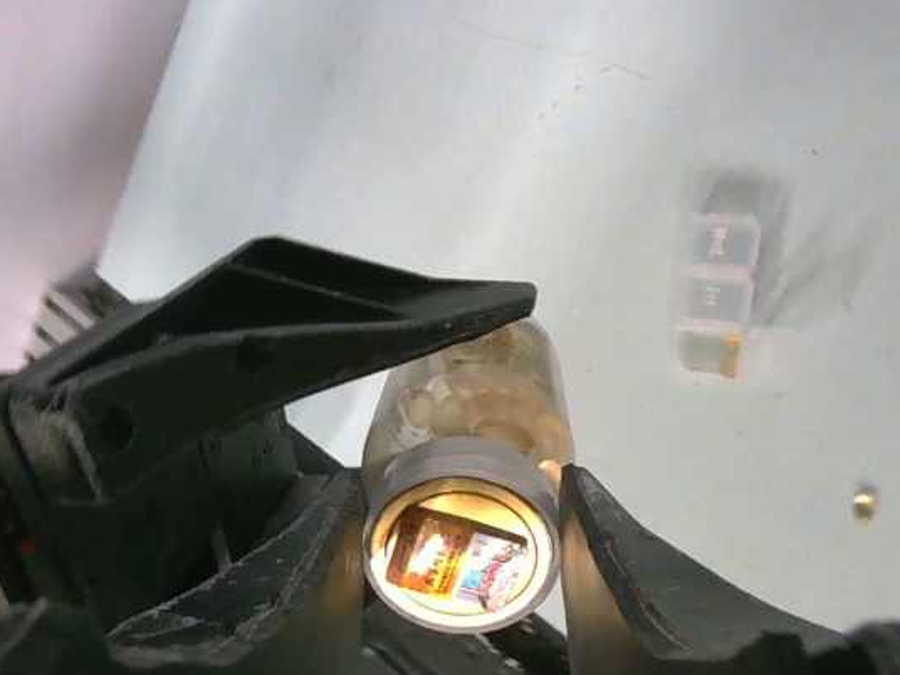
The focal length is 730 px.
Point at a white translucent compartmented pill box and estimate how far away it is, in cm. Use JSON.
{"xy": [714, 286], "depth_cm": 39.6}
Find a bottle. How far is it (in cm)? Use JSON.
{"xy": [467, 454], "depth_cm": 14.1}
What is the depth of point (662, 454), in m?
0.411
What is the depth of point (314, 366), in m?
0.159
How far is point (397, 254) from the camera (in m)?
0.493
